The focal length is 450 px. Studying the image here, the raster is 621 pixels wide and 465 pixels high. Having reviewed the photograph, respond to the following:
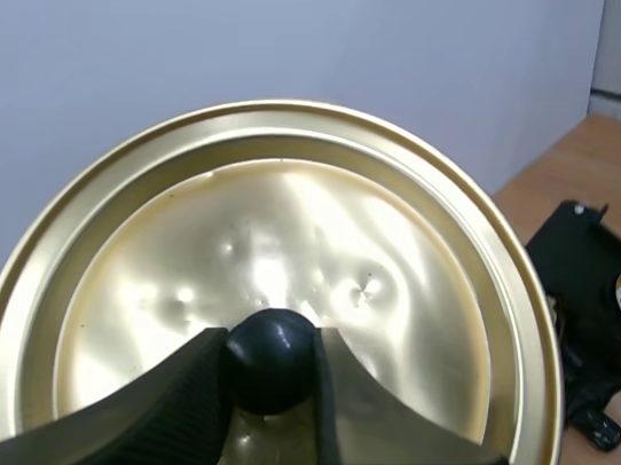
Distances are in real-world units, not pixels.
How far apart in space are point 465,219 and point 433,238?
0.47 inches

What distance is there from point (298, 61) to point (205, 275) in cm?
25.8

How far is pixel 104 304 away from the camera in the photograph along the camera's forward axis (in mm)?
144

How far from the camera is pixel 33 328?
0.443 feet

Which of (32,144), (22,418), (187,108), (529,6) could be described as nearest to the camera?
(22,418)

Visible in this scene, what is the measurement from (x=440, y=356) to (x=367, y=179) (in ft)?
0.205

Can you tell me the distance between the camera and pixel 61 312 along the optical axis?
142 millimetres

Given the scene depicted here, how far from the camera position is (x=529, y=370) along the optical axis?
0.128 metres

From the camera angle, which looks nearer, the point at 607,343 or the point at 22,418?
the point at 22,418

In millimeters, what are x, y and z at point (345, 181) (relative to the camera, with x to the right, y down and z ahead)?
(12, -17, 152)

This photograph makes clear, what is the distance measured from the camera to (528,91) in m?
0.568

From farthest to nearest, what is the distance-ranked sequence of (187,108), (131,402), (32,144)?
(187,108)
(32,144)
(131,402)

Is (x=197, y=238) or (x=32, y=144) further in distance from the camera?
(x=32, y=144)

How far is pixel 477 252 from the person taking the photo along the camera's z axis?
0.140m

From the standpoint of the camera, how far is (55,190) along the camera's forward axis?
291mm

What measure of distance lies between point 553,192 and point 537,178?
3.8 cm

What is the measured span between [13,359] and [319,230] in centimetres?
9.9

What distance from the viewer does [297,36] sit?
34.4 centimetres

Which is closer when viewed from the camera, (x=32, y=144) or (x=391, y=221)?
(x=391, y=221)

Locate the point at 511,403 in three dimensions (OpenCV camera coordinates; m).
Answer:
(0.059, 0.051, 0.129)

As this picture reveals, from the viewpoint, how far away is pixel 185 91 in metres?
0.311

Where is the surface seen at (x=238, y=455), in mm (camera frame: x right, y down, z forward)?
(-20, 63, 126)

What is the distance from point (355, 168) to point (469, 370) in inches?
2.94
